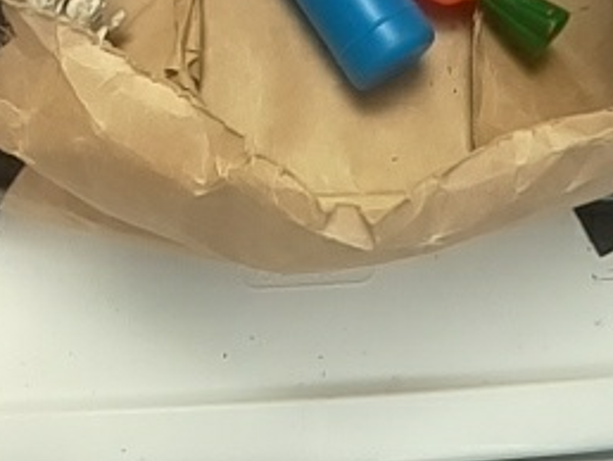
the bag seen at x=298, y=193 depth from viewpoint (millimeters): 158
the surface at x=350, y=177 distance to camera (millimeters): 292
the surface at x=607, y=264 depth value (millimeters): 294
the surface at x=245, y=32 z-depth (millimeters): 294
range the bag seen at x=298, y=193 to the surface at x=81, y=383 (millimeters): 154
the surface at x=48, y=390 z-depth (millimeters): 273
